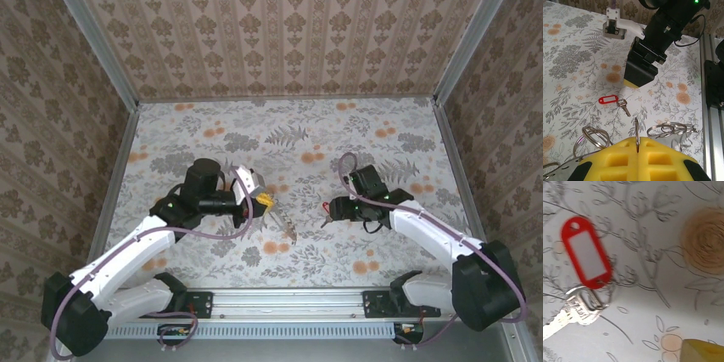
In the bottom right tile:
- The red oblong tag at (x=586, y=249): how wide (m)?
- About 0.023 m
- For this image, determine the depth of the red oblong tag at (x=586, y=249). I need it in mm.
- About 155 mm
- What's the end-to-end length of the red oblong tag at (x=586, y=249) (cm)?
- About 4.9 cm
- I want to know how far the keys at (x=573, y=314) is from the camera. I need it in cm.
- About 16.0 cm
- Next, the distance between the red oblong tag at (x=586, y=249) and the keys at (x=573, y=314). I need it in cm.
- About 4.4 cm
